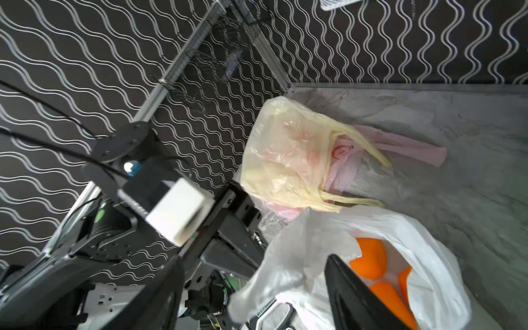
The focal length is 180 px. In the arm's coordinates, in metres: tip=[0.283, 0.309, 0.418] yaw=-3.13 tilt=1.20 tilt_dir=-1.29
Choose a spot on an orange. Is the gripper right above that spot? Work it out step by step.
Orange: pixel (369, 266)
Spot straight below the gripper: (375, 302)
Gap right in the image ≈ 0.014 m (measured parallel to the ground, though from here the point appears left of the landing spot)
Gap up in the image ≈ 0.052 m
Image right, in the arm's axes = (cos(yaw), sin(yaw)) = (cos(-3.13), sin(-3.13)) = (-1.000, -0.012)
Image up, in the arm's axes = (-sin(yaw), cos(yaw)) = (0.012, -1.000)
Move = gap right · image right + gap up · image up = 0.014 · (-1.000, -0.012) + 0.052 · (0.012, -1.000) = (-0.013, -0.052) m
New position = tip + move = (0.283, 0.309) + (-0.013, -0.052) = (0.270, 0.257) m
Length of the move = √((-0.013)² + (-0.052)²) = 0.054 m
Lined up (within 0.02 m)? 0.054 ≥ 0.02, so no
